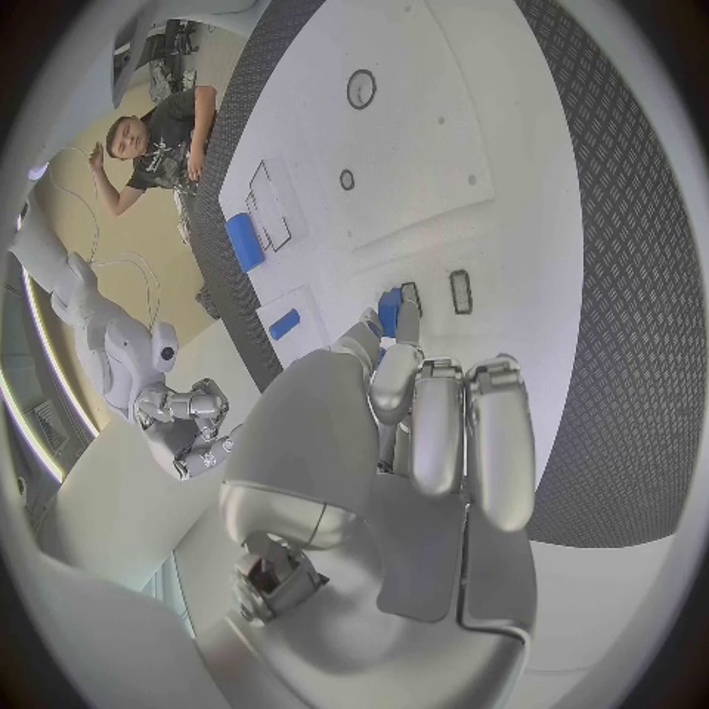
- Tell me the distance from the viewpoint to the spot at (302, 340). Reply in plain English.
- I'd say 10.1 inches.
- If I drew a straight line from the spot at (511, 247) to the spot at (256, 226), how long would it be? Reply in plain English.
- The distance is about 10.2 inches.
- i need the depth for the spot at (273, 333)
Reply in plain English.
- Approximately 8.2 inches.
- What's the range from the camera to the spot at (511, 247)? Reply in plain English.
- It's roughly 3.4 inches from the lens.
- The spot at (254, 203) or the spot at (238, 272), which one's closer? Reply in plain English.
- Going with the spot at (254, 203).
- How much distance separates the camera from the spot at (223, 260)? Reply in plain English.
- I'd say 13.5 inches.
- does the spot at (256, 226) sit further than 4.8 inches away from the lens
Answer yes or no.
- yes
- What's the length of the vector from the spot at (273, 333) to the spot at (302, 340)? Reply in plain English.
- roughly 2.0 inches
